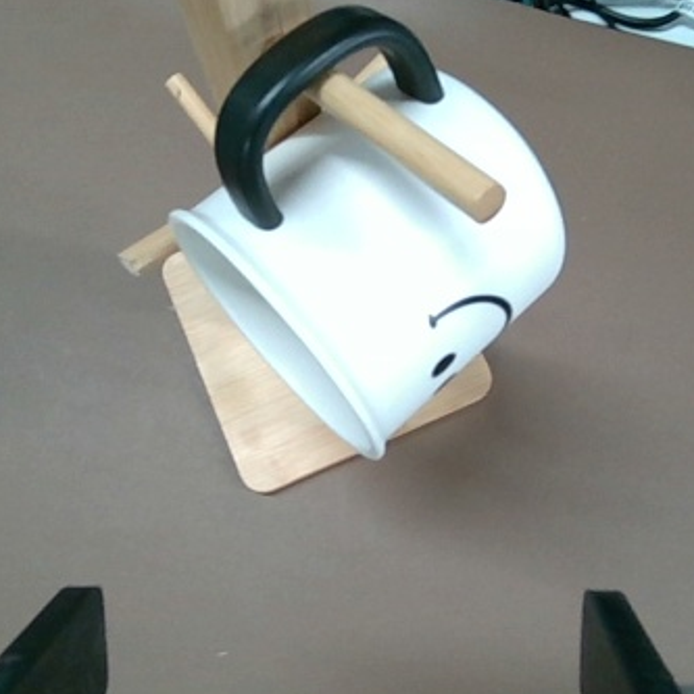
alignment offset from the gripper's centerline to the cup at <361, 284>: 0.2 cm to the right, then 7.0 cm up.
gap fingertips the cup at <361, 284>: 8.6 cm.
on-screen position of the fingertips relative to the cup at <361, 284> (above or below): Below.
